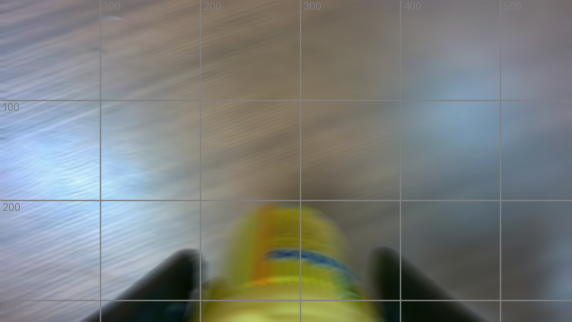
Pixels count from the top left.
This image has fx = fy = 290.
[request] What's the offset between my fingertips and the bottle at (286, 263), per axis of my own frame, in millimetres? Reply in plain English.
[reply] The fingertips need to go 1 mm right, 12 mm up and 12 mm back.
